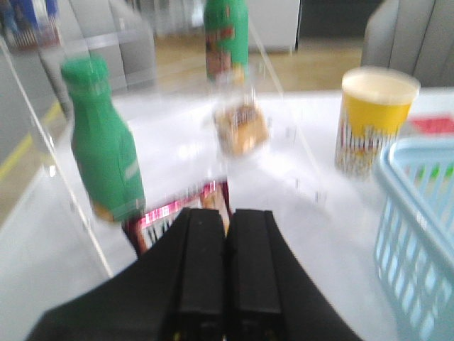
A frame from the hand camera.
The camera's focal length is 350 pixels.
Input: From the camera's viewpoint, does the yellow popcorn cup sit closer or farther than the green bottle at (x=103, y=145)?
1) closer 2) farther
Output: 2) farther
Input: Seen in the photo, is the green bottle positioned left or right of the yellow popcorn cup?
1) left 2) right
Output: 1) left
Input: Would you say the green bottle is narrower than 0.03 meters?
1) Yes 2) No
Output: 2) No
